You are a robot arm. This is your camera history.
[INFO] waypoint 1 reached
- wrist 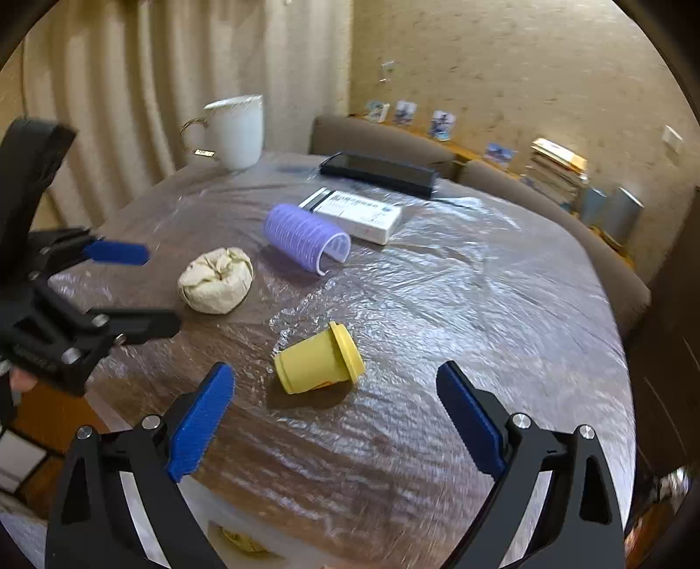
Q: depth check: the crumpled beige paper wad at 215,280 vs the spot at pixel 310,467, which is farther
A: crumpled beige paper wad at 215,280
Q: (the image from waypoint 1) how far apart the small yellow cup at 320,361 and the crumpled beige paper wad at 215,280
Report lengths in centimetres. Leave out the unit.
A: 10.5
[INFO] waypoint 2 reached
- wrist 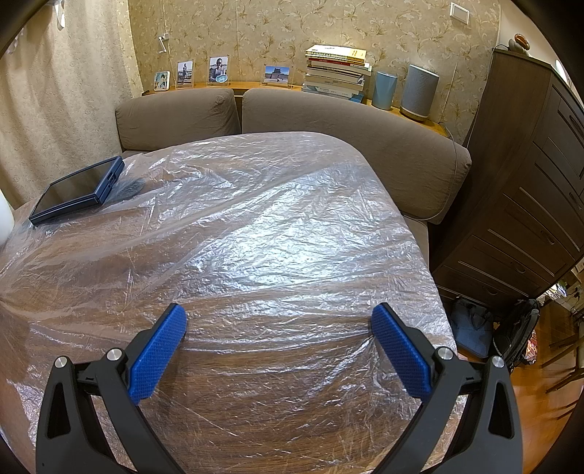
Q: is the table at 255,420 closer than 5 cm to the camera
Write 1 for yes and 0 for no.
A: 0
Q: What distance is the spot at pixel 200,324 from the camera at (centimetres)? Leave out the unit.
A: 10.6
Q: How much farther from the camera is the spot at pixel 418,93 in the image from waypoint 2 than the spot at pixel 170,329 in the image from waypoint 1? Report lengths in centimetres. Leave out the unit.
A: 48.3
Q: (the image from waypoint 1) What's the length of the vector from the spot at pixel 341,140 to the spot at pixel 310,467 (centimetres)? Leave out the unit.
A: 149.8
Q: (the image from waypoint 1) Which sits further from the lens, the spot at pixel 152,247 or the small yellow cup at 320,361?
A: spot at pixel 152,247
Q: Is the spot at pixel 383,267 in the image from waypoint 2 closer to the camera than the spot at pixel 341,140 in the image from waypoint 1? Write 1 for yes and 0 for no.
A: 1
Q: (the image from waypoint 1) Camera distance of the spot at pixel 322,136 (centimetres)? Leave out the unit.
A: 138.7
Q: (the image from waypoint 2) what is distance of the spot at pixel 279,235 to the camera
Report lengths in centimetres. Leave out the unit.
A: 13.5
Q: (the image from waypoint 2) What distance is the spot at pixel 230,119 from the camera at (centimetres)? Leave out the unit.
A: 86.9
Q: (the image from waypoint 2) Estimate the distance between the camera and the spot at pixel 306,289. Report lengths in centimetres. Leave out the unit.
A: 11.5
